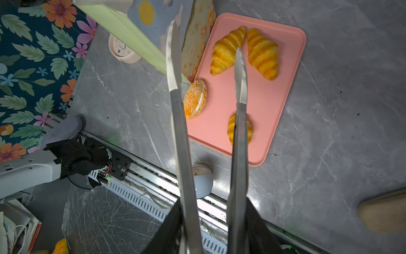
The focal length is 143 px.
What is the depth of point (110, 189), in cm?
47.6
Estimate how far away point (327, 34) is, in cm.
39.0
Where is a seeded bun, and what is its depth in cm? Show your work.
Position in the image: (195, 99)
Edges: (185, 94), (204, 104)
Apparent span = sqrt((204 - 185)^2 + (104 - 94)^2) = 21 px
Real span ≈ 5.9 cm
Distance from the camera = focal length * real span / apparent span = 143 * 5.9 / 21 = 40.2 cm
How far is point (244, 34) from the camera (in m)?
0.412
